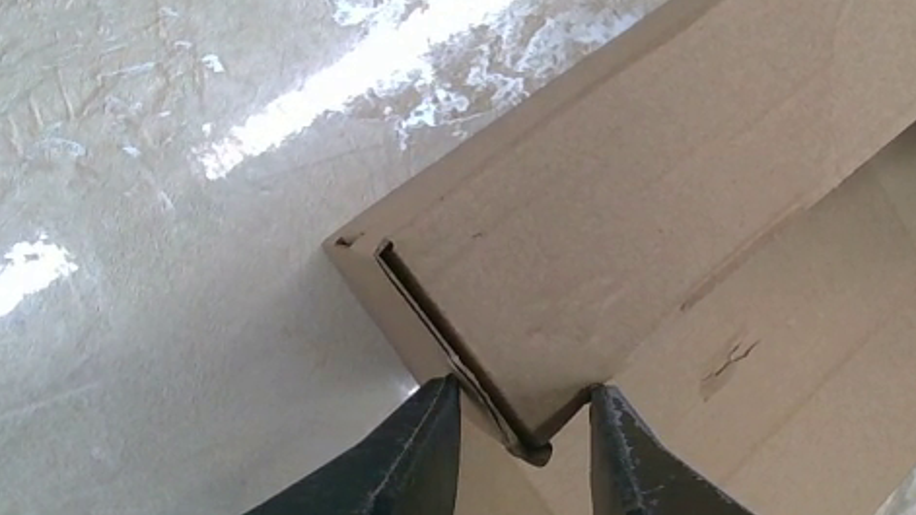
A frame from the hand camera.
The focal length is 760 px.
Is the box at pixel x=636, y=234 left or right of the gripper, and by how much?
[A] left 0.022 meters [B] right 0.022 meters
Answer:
[B] right 0.022 meters
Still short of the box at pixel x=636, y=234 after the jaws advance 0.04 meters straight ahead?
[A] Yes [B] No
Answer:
[B] No
